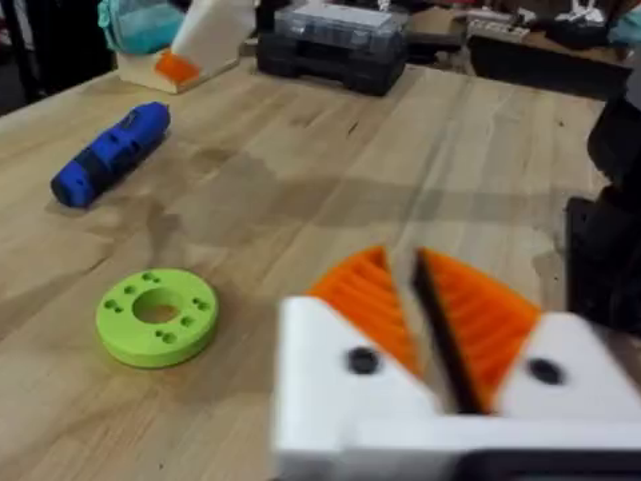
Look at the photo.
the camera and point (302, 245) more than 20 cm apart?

yes

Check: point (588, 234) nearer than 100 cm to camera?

yes

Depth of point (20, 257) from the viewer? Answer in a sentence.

The depth is 41.0 cm.

